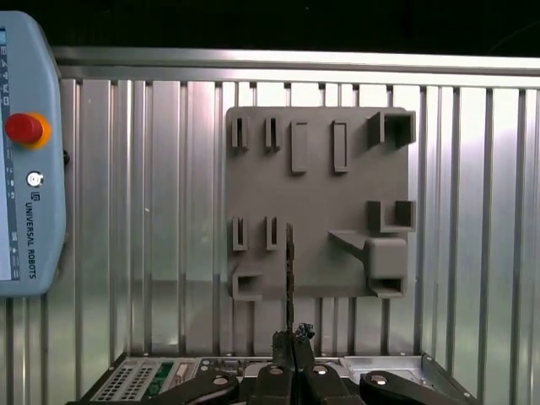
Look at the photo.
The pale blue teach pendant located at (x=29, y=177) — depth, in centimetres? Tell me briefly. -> About 33.8 cm from the camera.
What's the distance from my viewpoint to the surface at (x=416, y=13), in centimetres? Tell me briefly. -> About 116.0 cm.
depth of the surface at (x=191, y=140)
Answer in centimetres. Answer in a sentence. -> The camera is 38.0 cm from the surface at (x=191, y=140).
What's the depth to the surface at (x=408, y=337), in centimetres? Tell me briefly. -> Around 39.3 cm.
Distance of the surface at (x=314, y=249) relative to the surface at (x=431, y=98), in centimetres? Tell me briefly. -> 22.4 cm or so.
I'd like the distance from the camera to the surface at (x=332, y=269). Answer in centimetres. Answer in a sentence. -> I'd estimate 38.3 cm.
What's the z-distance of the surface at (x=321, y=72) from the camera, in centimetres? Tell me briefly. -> Around 38.3 cm.
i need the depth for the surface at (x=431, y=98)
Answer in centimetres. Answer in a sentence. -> It's 38.8 cm away.
